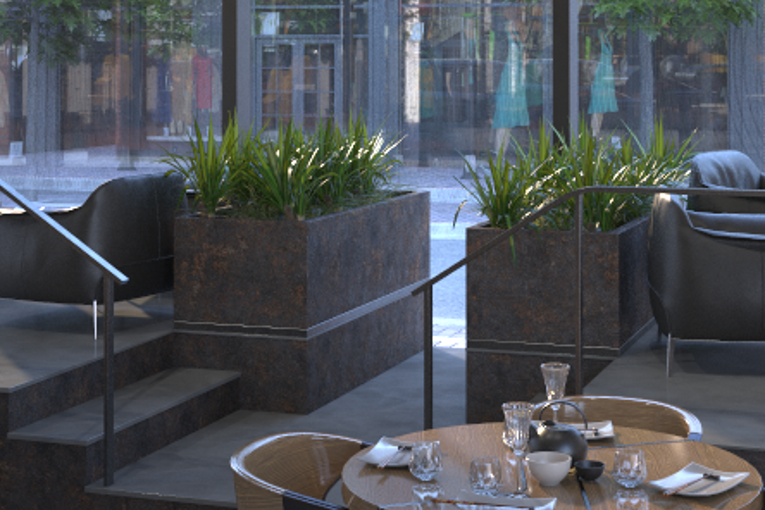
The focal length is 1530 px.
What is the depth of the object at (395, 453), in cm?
413.3
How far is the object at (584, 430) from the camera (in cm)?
440.8
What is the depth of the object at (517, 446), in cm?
378.8
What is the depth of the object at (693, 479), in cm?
385.5
